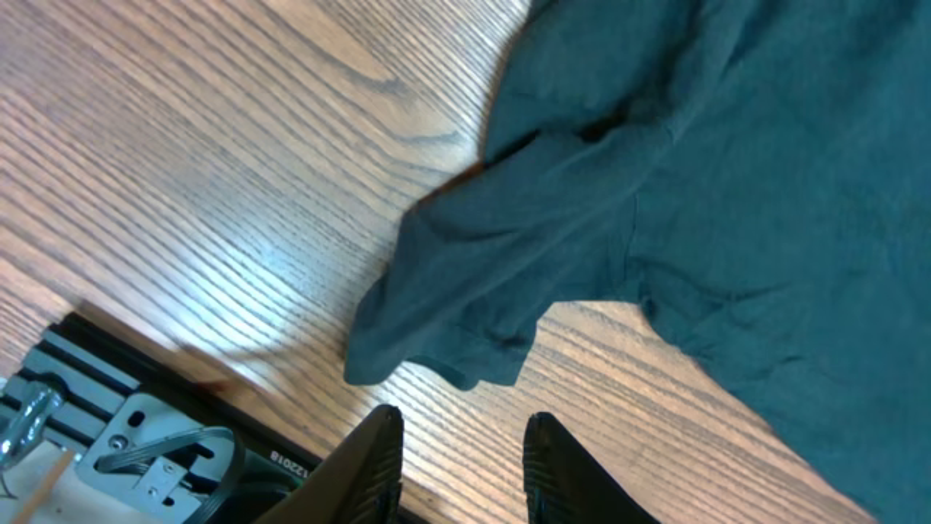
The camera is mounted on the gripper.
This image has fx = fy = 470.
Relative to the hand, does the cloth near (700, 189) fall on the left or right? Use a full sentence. The lateral correction needed for the cloth near (700, 189) is to the right.
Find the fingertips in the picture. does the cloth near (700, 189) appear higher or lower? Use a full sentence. In the picture, the cloth near (700, 189) appears higher than the fingertips.
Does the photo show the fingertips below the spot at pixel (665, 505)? No.
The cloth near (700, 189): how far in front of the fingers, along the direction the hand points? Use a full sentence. In the pointing direction, the distance still to close between the jaws and the cloth near (700, 189) is 0.18 m.
